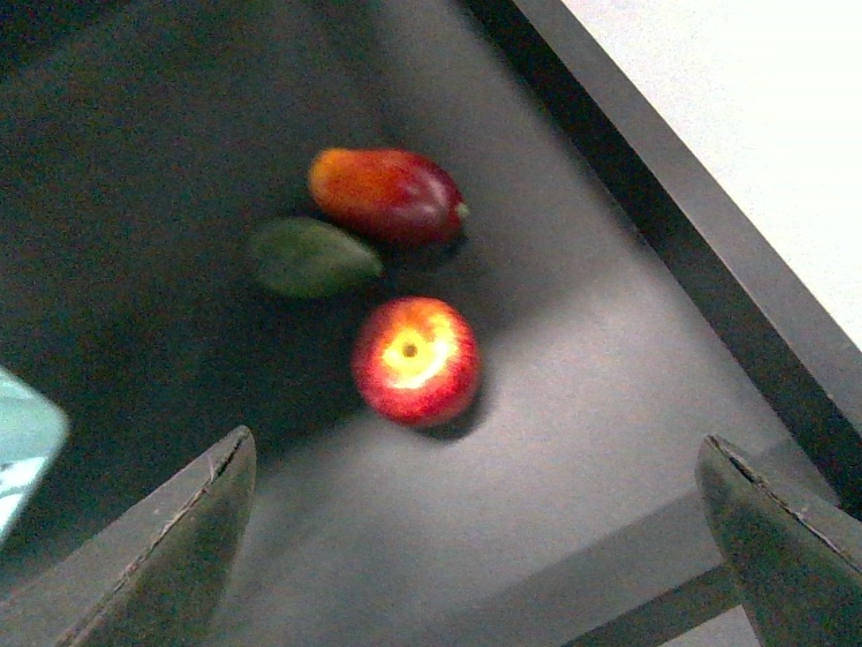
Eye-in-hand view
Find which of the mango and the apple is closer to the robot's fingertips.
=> The apple
